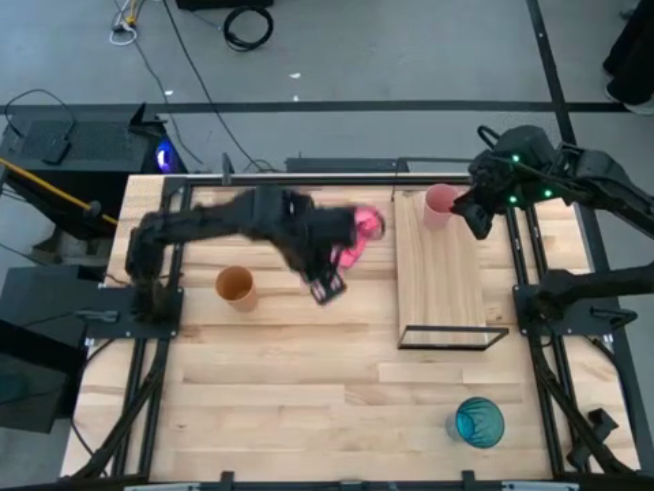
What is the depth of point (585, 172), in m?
0.621
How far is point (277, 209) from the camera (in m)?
0.576
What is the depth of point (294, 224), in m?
0.609
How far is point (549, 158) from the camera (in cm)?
64.8
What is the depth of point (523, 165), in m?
0.660
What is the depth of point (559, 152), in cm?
65.8
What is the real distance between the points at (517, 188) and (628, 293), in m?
0.304
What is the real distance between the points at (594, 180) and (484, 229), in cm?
17.6
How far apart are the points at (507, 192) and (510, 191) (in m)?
0.005
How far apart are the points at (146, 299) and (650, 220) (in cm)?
88.8
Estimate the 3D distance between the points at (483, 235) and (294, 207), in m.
0.321
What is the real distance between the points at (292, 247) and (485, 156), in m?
0.360
